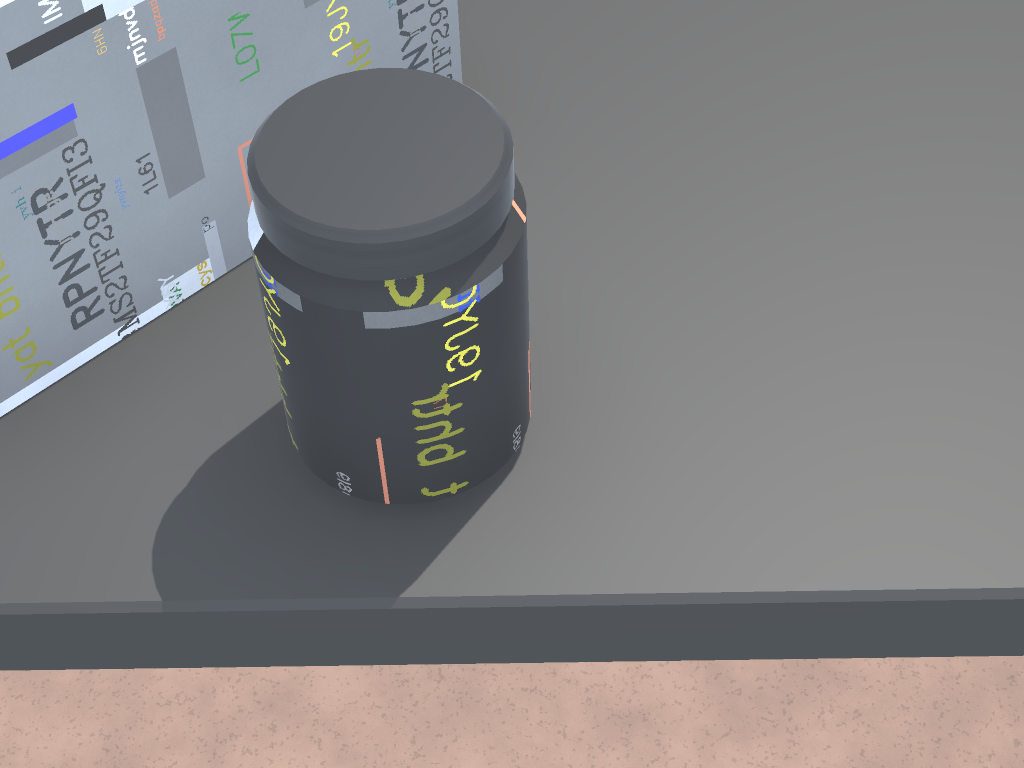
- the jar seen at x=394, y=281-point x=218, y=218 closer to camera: The jar seen at x=394, y=281
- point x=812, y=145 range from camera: 487 millimetres
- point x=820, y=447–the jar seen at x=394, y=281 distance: 132 millimetres
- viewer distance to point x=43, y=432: 418 millimetres
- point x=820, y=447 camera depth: 408 millimetres
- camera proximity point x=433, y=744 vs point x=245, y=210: Point x=245, y=210
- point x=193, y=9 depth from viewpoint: 393 millimetres
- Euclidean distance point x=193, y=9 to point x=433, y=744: 827 millimetres
